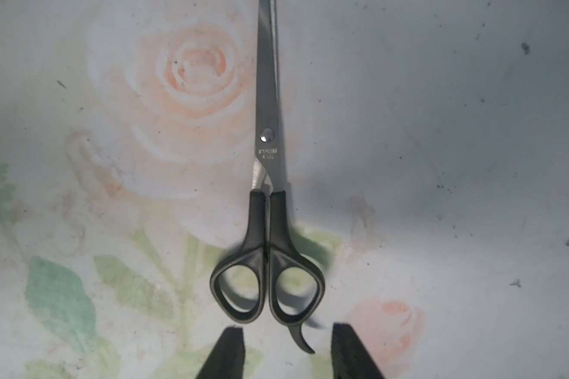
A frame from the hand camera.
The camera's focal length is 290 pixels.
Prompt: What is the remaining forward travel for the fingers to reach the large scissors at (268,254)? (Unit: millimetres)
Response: 46 mm forward.

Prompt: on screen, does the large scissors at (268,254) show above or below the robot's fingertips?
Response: Above.

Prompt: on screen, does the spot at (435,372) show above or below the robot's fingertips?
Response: Below.

